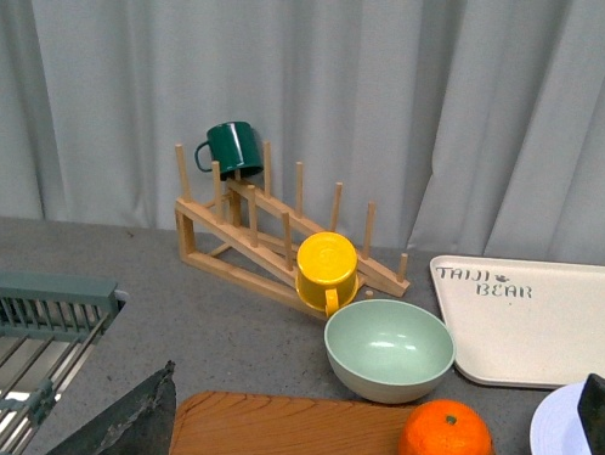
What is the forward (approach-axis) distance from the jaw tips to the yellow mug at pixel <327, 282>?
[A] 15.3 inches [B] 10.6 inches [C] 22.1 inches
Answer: [A] 15.3 inches
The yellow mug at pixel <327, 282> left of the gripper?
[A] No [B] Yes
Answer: [B] Yes
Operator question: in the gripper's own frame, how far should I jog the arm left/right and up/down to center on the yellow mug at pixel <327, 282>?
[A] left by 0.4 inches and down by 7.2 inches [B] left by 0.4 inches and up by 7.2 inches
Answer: [A] left by 0.4 inches and down by 7.2 inches
